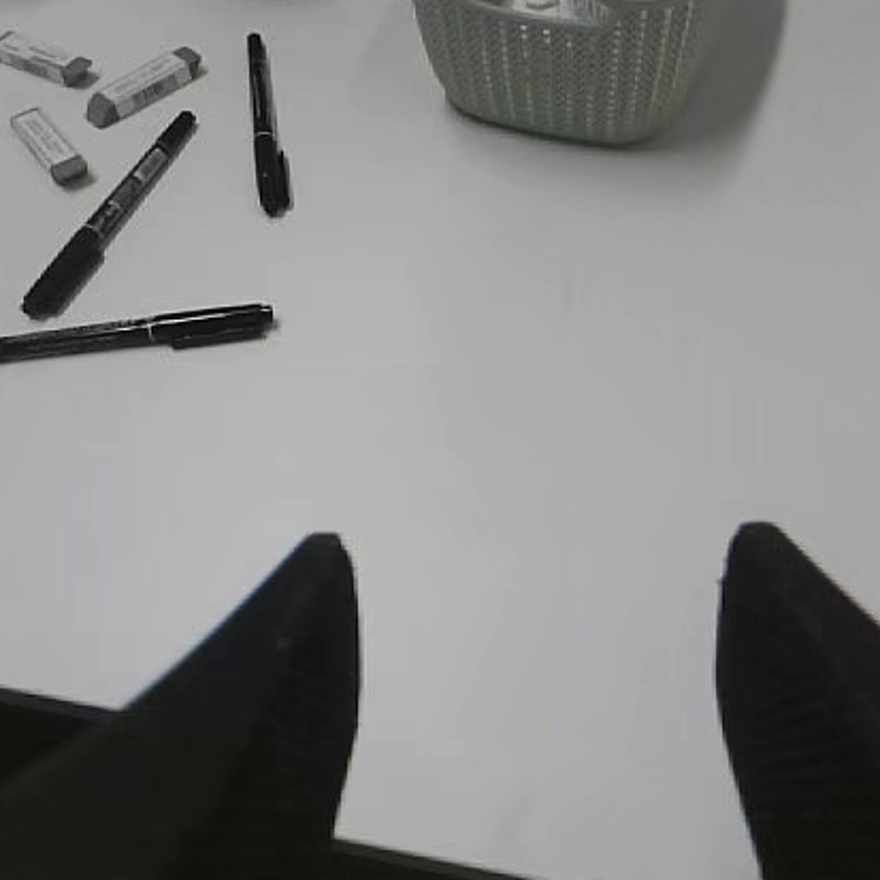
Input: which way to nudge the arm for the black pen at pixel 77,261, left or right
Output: Left for the black pen at pixel 77,261.
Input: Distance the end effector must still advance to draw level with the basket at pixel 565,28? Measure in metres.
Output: 0.385 m more.
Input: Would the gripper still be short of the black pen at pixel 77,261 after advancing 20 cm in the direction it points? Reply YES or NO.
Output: YES
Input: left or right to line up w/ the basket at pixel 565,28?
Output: Right, I think.
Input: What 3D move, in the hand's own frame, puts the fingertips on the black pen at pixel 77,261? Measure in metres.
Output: Shift 0.196 m to the left, 0.063 m down and 0.345 m forward.
